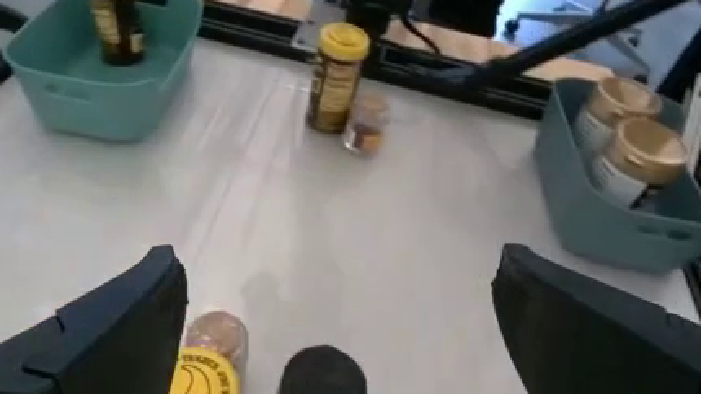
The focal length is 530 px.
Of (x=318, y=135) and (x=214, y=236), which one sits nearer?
(x=214, y=236)

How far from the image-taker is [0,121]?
0.49m

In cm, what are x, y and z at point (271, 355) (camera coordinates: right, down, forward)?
(-5.9, 11.7, 38.8)

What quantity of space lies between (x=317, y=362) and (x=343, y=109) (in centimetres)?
32.6

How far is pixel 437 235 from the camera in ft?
1.67

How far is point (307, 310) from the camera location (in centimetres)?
42.1

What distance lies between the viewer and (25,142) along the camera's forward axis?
478 millimetres

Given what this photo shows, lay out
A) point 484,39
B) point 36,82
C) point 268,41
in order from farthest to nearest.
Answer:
point 484,39 > point 268,41 > point 36,82

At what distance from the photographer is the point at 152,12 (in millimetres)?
588

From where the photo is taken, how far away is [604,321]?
0.253 ft

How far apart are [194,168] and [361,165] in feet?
0.56

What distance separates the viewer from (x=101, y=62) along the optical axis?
578 millimetres

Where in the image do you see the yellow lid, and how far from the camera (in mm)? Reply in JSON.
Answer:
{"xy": [201, 389], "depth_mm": 250}

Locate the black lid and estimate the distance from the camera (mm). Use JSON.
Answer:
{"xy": [323, 383], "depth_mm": 276}

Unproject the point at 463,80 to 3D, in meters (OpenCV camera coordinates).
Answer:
(0.138, -0.145, 0.670)

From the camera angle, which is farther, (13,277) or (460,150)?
(460,150)

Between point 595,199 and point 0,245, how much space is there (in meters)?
0.50

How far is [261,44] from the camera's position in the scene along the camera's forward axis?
662 millimetres

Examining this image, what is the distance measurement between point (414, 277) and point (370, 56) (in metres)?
0.32
